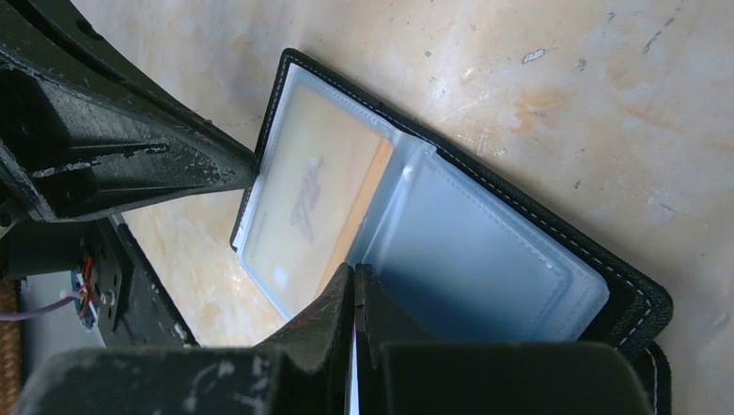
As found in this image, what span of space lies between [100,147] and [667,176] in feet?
0.611

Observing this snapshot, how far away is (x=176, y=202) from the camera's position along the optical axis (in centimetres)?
26.7

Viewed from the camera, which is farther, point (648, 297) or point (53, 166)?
point (53, 166)

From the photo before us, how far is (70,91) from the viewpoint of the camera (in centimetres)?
13.7

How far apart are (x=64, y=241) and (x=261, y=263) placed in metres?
0.274

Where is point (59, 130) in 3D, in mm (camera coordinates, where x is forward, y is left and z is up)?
(153, 116, 29)

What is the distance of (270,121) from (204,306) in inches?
5.37

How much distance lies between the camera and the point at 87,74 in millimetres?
142

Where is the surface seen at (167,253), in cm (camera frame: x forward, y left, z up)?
(28.0, 13.8, -3.2)

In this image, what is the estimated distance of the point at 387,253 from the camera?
13.5 centimetres

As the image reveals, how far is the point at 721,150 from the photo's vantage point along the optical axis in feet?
0.280

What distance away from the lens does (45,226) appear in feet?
1.119

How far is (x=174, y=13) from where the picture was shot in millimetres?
255

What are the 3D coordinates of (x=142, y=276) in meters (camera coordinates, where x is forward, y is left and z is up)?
(0.310, 0.173, -0.053)

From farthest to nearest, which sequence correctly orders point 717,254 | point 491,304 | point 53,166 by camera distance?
point 53,166
point 491,304
point 717,254

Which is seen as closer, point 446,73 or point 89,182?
point 446,73

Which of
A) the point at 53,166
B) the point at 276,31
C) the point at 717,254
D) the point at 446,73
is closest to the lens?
the point at 717,254

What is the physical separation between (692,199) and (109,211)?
0.198 metres

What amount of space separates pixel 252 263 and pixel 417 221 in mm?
91

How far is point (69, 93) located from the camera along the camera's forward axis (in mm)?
138

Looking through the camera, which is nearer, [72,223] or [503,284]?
[503,284]

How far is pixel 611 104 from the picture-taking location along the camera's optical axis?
0.324 feet

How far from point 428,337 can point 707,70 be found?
8.2 cm
